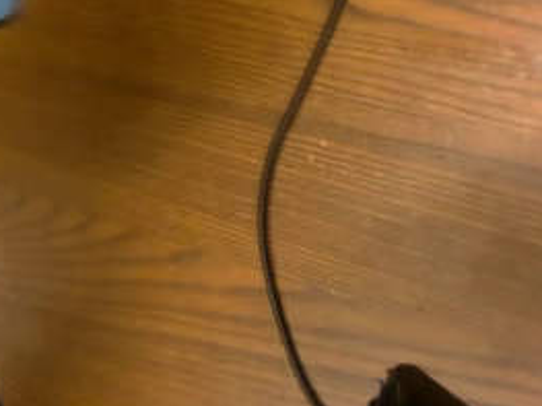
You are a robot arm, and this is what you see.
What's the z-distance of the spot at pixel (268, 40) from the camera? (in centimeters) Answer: 37.6 centimeters
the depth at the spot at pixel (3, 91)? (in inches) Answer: 18.0 inches
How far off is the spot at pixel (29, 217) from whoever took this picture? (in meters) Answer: 0.453 meters
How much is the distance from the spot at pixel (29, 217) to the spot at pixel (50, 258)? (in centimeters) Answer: 3.3 centimeters
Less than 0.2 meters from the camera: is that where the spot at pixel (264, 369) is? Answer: nope
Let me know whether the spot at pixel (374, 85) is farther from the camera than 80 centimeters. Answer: nope
